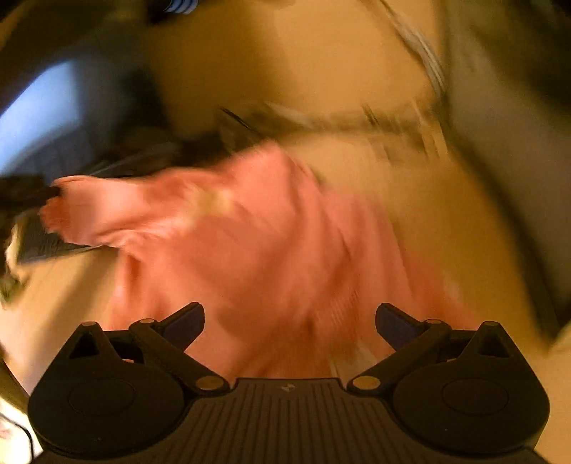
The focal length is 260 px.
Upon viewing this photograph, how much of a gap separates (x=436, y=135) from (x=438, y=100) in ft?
0.236

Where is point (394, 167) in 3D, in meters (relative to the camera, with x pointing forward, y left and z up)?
(0.324, -0.140, 0.096)

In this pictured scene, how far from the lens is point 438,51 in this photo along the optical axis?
29.0 cm

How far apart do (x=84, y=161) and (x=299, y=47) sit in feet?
1.340

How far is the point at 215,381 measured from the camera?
0.057 meters

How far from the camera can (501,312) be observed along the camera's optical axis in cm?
16.6

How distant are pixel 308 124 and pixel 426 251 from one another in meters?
0.315

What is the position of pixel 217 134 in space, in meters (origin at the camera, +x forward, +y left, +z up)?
(0.458, 0.131, 0.197)

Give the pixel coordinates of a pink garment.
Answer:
(250, 243)

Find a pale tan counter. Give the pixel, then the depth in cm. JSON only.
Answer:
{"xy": [446, 221], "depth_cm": 24.7}

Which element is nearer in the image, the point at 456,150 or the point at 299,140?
the point at 456,150

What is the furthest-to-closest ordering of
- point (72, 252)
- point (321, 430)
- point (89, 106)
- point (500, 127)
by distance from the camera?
point (72, 252), point (89, 106), point (500, 127), point (321, 430)

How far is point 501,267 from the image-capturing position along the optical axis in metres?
0.194

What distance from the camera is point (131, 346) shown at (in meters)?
0.070

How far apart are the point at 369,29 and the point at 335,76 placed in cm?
10.8

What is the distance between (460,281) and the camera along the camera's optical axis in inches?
7.85

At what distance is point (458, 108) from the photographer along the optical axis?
28.5 centimetres

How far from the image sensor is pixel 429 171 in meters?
0.305

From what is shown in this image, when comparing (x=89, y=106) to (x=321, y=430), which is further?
(x=89, y=106)
